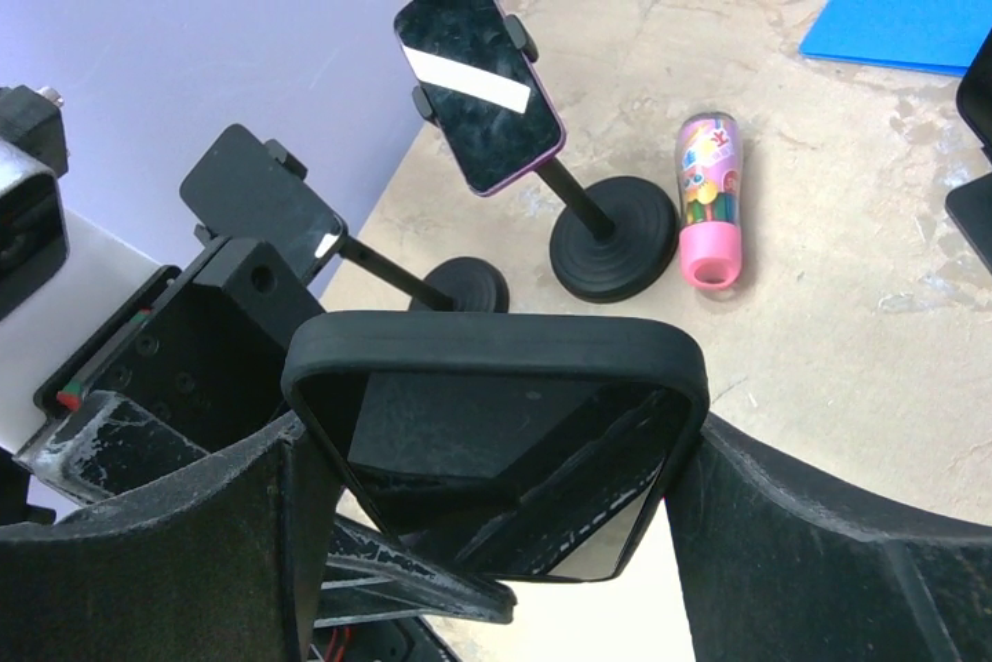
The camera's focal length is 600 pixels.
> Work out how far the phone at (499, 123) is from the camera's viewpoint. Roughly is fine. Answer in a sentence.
Looking through the camera, the phone at (499, 123) is about 37 centimeters away.
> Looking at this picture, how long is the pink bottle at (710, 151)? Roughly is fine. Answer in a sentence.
In the real world, the longest dimension of the pink bottle at (710, 151) is about 13 centimeters.
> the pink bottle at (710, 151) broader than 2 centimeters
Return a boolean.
true
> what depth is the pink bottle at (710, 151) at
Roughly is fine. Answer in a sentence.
The camera sees the pink bottle at (710, 151) at a depth of 43 centimeters.
